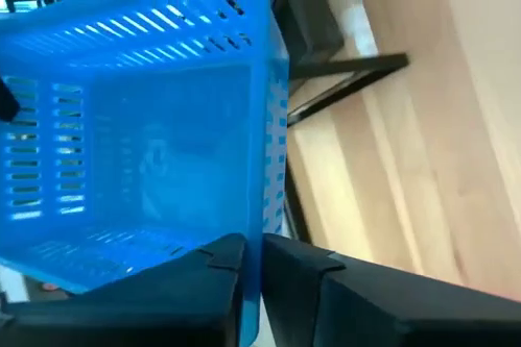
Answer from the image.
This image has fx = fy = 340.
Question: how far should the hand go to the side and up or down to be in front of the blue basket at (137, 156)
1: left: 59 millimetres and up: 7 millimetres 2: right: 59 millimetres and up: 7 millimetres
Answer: 1

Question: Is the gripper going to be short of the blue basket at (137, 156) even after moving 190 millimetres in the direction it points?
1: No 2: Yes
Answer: 1

